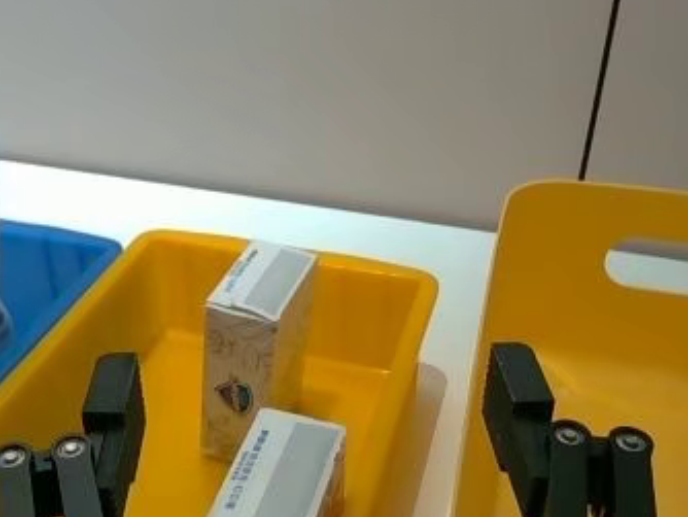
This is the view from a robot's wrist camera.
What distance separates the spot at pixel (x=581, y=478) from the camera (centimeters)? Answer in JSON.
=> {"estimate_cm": 14.7}
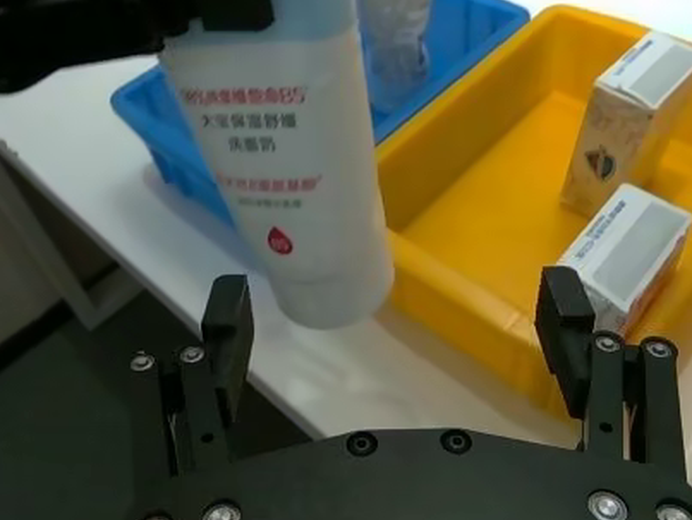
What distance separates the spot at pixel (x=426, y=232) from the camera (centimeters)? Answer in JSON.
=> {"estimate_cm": 41.7}
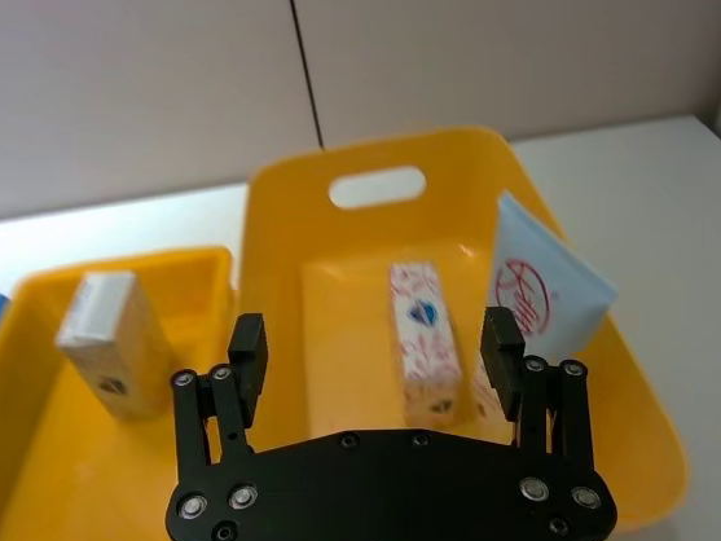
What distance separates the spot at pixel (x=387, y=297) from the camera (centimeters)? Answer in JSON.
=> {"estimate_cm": 42.5}
